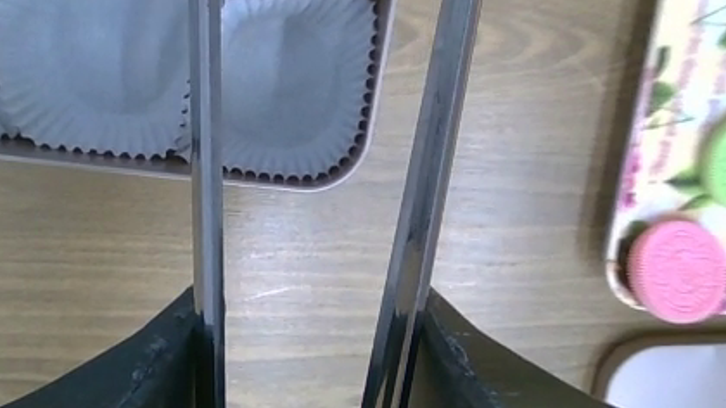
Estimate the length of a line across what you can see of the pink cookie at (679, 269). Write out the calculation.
Physical span ≈ 4.4 cm
Edges: (679, 220), (679, 322)
Span in the image = 322 - 220 = 102 px
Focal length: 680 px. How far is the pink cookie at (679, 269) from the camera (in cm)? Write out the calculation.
Depth = focal length * physical span / span in the image = 680 * 4.4 / 102 = 29.3 cm
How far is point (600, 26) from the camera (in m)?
0.275
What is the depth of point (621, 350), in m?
0.317
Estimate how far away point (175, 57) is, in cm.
25.2
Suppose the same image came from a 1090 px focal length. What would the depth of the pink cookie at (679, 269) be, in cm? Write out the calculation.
Depth = focal length * physical span / span in the image = 1090 * 4.4 / 102 = 47.0 cm
